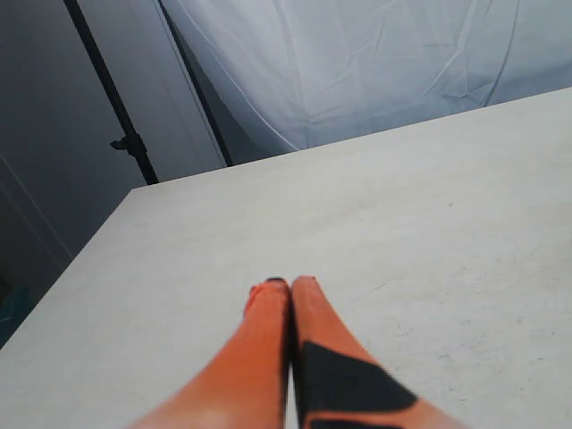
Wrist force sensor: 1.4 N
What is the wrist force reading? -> 1.4 N.
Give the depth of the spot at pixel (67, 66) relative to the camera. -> The depth is 111.5 centimeters.
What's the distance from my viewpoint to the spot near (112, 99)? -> Around 81.1 centimeters.
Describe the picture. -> Orange and black gripper fingers reach over a bare, pale tabletop, with a whitish sheet and a dark pole behind it.
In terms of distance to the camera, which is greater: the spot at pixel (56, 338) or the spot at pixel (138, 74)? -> The spot at pixel (138, 74) lies farther out.
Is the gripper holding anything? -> No, the gripper doesn't appear to be holding any object.
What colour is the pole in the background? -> Black.
